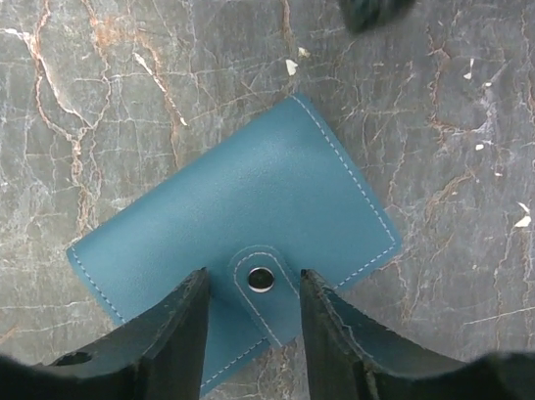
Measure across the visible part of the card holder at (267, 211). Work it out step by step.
Actual size ≈ 7.5 cm
Edge pixels: (181, 170), (297, 335)
Size in the image = √((297 - 181)² + (335 - 170)²) = 202 px
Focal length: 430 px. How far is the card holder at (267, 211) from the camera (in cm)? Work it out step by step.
Distance from the camera = focal length × actual size / size in the image = 430 × 7.5 / 202 = 16.0 cm
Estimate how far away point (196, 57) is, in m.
0.167
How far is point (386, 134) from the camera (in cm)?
18.1
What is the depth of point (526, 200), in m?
0.195
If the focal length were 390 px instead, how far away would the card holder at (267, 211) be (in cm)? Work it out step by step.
Distance from the camera = focal length × actual size / size in the image = 390 × 7.5 / 202 = 14.5 cm
